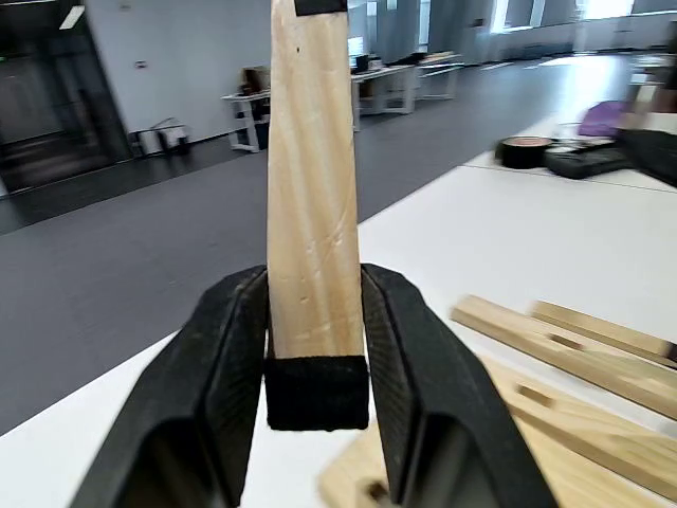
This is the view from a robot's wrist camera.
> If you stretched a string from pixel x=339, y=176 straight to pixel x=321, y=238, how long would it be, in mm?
20 millimetres
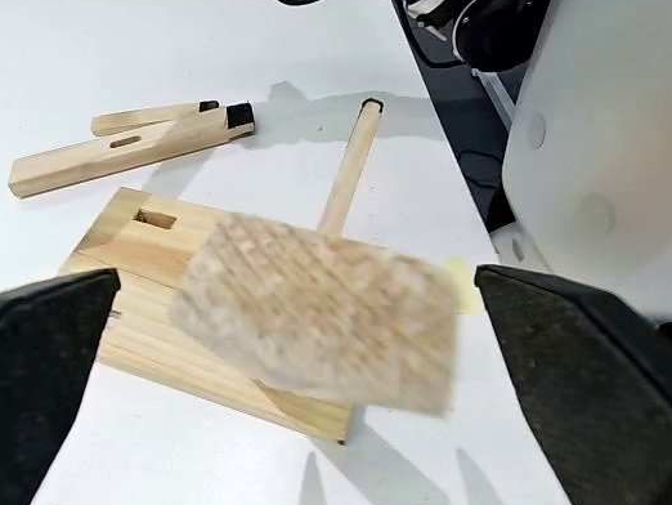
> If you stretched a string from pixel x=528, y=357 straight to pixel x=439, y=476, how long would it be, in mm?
178 millimetres
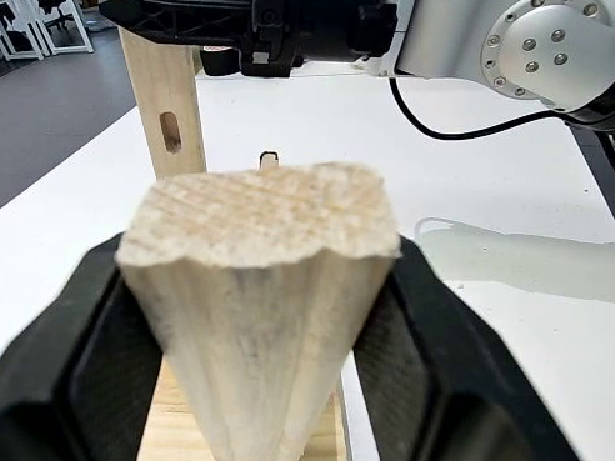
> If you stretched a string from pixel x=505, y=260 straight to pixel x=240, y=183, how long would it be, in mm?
324 millimetres
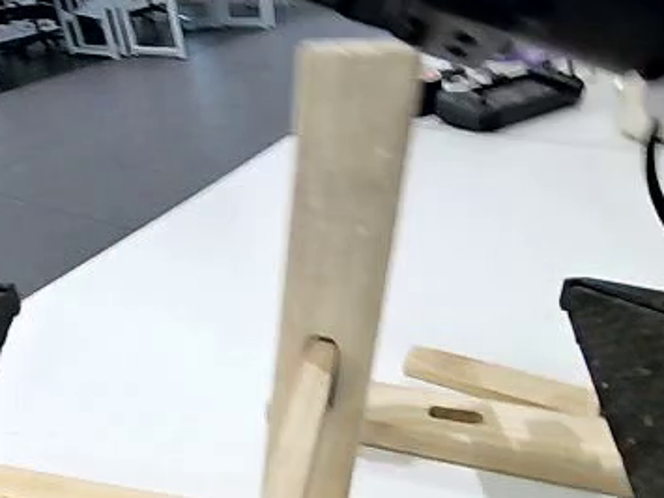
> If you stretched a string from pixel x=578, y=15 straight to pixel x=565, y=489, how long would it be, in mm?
238 millimetres
